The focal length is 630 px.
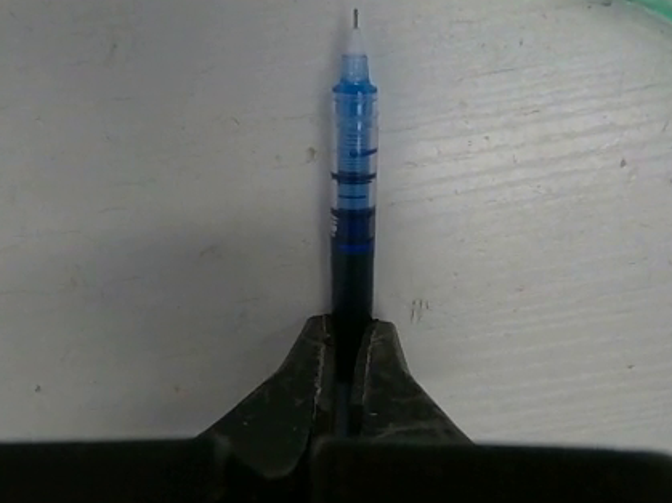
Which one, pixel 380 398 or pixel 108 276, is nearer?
pixel 380 398

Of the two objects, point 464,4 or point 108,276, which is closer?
point 464,4

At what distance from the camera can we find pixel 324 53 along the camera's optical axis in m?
0.13

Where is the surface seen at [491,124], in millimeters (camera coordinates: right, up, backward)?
(33, 27, -133)

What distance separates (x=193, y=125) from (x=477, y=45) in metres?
0.06

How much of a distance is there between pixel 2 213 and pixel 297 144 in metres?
0.06

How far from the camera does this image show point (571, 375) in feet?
0.53

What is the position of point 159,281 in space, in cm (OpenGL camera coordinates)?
(-4.0, -0.7, -14.5)

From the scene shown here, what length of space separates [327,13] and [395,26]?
0.01 m

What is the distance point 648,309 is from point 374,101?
0.09 m

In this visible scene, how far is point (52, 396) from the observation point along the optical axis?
0.512ft

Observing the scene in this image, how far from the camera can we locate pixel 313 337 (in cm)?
13.0

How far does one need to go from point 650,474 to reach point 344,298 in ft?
0.36

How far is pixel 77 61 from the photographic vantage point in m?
0.13

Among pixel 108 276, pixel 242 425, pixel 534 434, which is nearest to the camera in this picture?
pixel 242 425

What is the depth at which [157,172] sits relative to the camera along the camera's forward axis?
0.14 m

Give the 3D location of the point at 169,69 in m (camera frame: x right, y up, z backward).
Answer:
(-0.033, 0.036, -0.127)

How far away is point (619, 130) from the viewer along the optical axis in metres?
0.14

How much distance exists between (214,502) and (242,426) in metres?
0.04

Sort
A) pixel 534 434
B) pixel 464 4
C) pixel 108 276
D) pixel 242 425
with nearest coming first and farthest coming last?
pixel 242 425 < pixel 464 4 < pixel 108 276 < pixel 534 434

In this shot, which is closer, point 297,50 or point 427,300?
point 297,50

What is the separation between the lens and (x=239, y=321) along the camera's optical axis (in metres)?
0.15

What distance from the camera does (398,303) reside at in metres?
0.15
